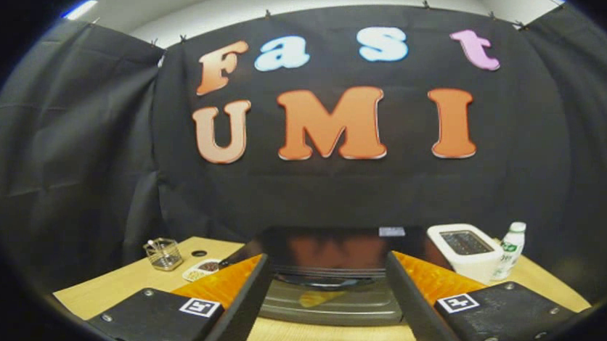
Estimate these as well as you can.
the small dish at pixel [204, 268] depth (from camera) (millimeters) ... 663
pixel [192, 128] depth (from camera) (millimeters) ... 1011
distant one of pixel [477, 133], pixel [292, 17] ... pixel [292, 17]
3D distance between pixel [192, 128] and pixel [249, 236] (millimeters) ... 615
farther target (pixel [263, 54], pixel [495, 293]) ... pixel [263, 54]
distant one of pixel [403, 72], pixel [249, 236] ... pixel [249, 236]
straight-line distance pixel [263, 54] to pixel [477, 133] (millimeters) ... 915
